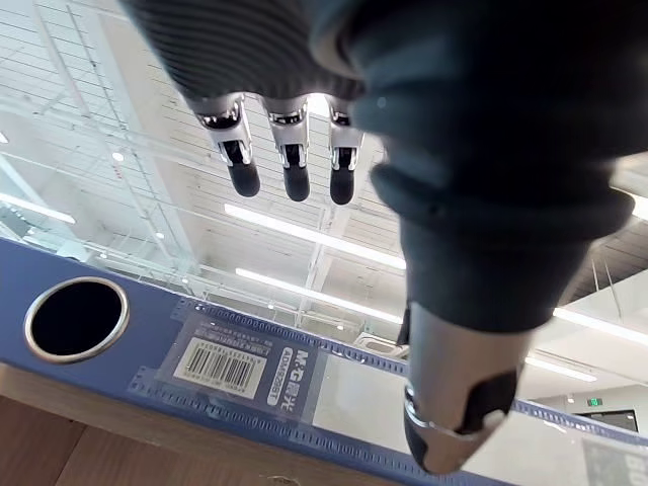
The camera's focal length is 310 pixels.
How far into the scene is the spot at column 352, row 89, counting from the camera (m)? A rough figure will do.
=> 0.08
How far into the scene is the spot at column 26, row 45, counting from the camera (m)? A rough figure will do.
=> 1.81
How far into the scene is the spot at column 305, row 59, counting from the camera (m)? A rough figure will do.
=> 0.07
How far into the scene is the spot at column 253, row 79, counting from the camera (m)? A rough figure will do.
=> 0.08
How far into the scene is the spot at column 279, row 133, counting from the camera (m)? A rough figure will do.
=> 0.15
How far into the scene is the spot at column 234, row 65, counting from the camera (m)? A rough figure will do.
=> 0.07
